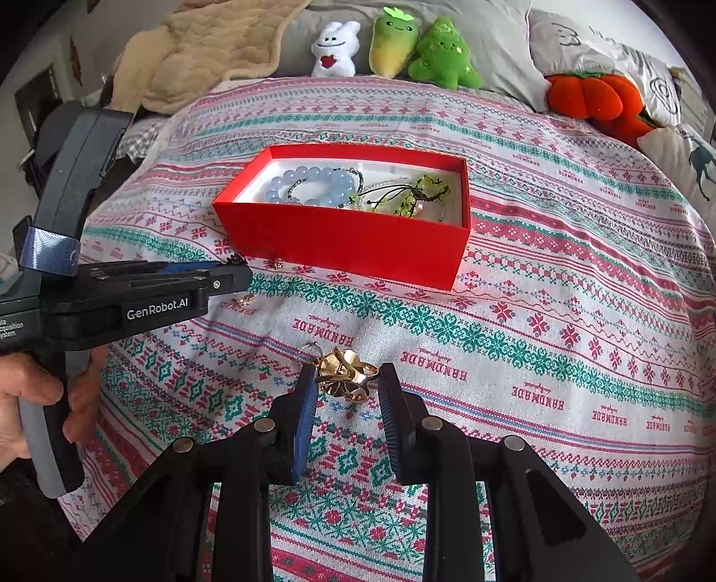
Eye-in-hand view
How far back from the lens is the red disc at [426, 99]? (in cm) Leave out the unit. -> Not visible
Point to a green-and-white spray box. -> Green-and-white spray box not visible
Say the depth of pixel [543, 348]. (in cm) Leave out the unit. -> 15
Let me know the depth of the red box at [339, 241]. (in cm) Leave out the unit. -> 18
Which is farther away in this picture, pixel [546, 173] or pixel [260, 91]? -> pixel [260, 91]
Range to the gold ornament at [342, 374]? (in cm) Leave out the unit. -> 12
